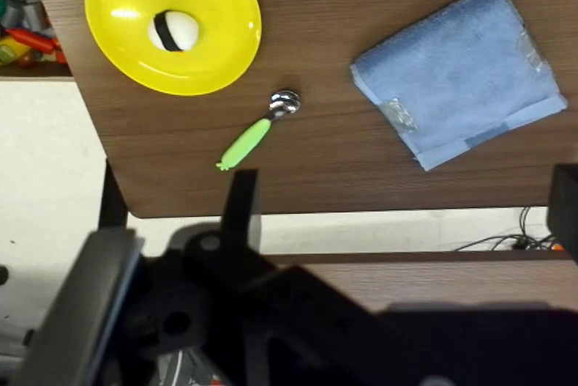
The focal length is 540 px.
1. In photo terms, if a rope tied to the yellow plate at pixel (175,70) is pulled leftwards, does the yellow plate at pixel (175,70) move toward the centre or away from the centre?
away from the centre
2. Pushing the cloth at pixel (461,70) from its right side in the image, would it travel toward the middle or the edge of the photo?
the middle
